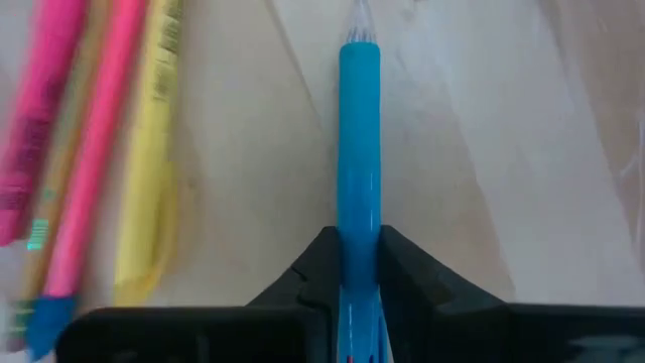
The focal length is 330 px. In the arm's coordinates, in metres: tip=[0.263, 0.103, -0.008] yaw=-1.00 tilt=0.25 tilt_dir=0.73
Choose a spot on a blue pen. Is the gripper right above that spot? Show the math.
Blue pen: pixel (358, 152)
Spot straight below the gripper: (354, 239)
Offset right in the image ≈ 0.000 m
Offset up in the image ≈ 0.029 m
Image right, in the arm's axes = (cos(yaw), sin(yaw)) = (cos(-1.00), sin(-1.00)) = (0.540, -0.841)
Image up, in the arm's axes = (-sin(yaw), cos(yaw)) = (0.841, 0.540)
Move = offset right · image right + offset up · image up = 0.000 · (0.540, -0.841) + 0.029 · (0.841, 0.540) = (0.024, 0.016) m
New position = tip + move = (0.263, 0.103) + (0.024, 0.016) = (0.287, 0.119) m
Distance to move = √(0.024² + 0.016²) = 0.029 m
Lined up (within 0.02 m)? 0.029 ≥ 0.02, so no
